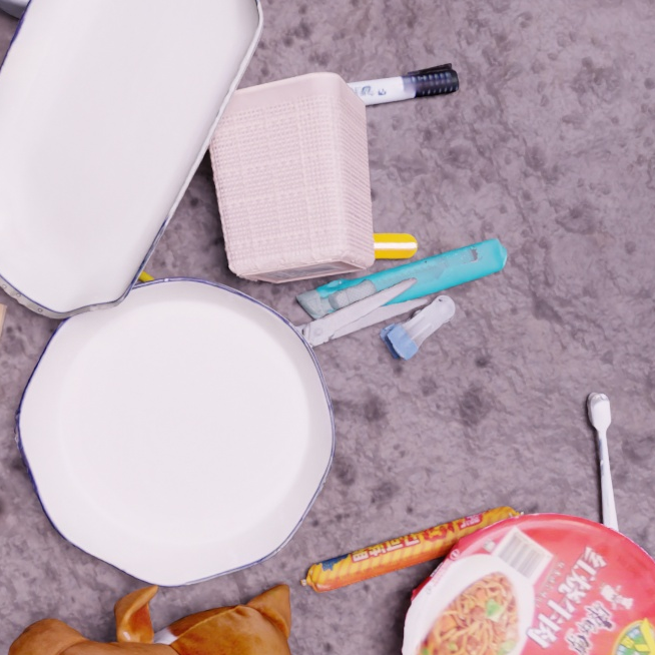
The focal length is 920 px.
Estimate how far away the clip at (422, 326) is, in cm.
64.3
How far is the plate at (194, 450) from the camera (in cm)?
61.3
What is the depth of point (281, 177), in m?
0.54
